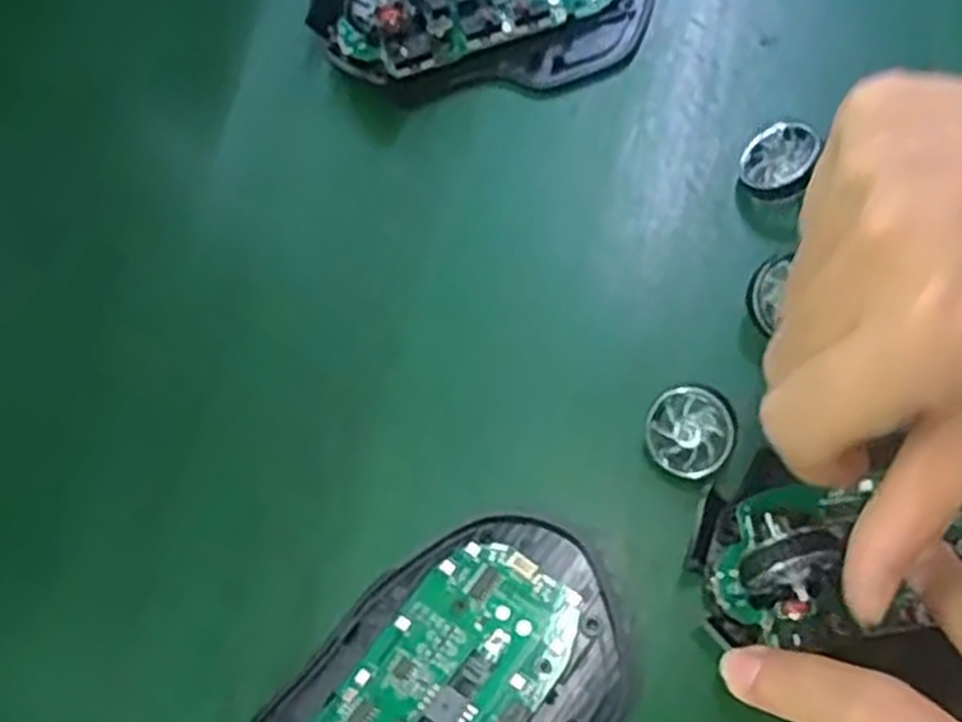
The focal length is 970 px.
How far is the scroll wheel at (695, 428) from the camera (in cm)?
27.5
